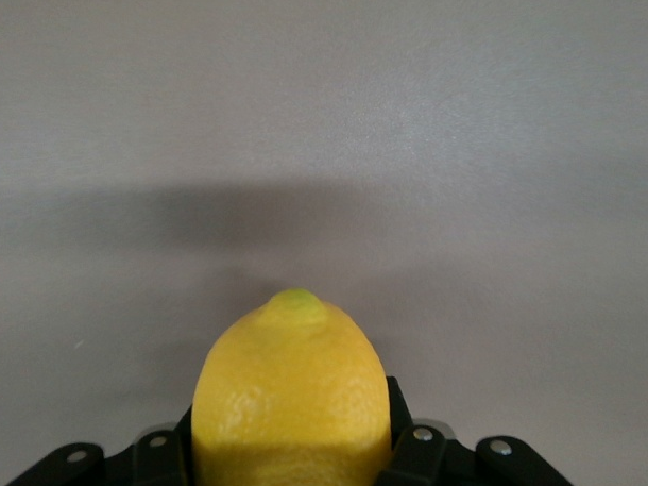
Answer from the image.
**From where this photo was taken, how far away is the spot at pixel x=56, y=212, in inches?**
7.5 in

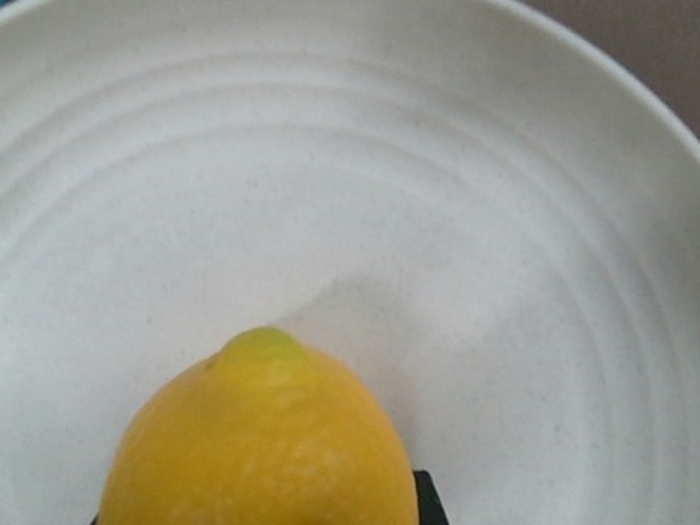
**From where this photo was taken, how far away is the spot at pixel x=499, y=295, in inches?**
6.0 in

